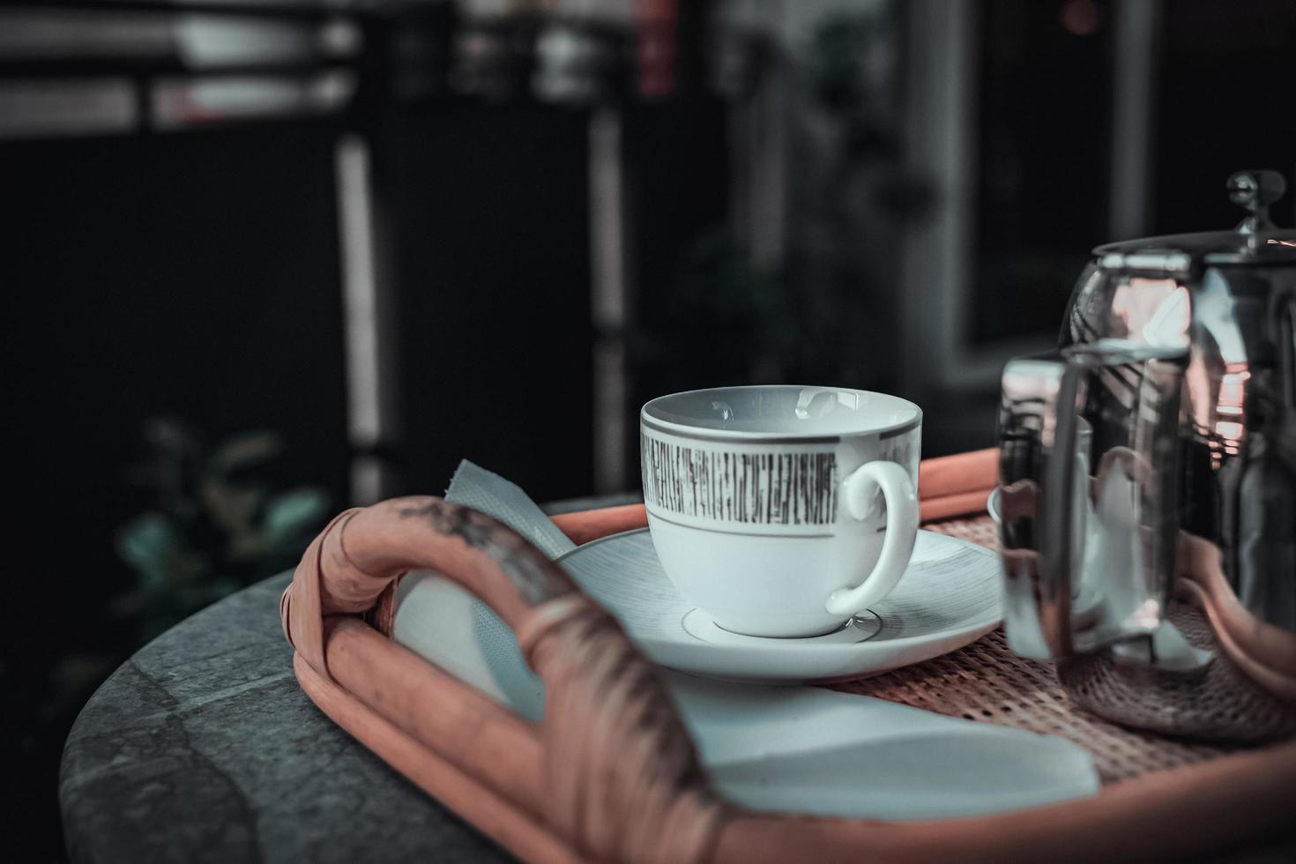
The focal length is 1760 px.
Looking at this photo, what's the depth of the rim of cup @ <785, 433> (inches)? 22.9
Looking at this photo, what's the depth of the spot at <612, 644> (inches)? 17.0
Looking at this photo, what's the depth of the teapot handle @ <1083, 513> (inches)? 18.3
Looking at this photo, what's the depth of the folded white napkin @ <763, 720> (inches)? 19.5
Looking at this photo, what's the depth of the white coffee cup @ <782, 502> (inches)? 20.2
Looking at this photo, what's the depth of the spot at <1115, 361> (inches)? 18.2
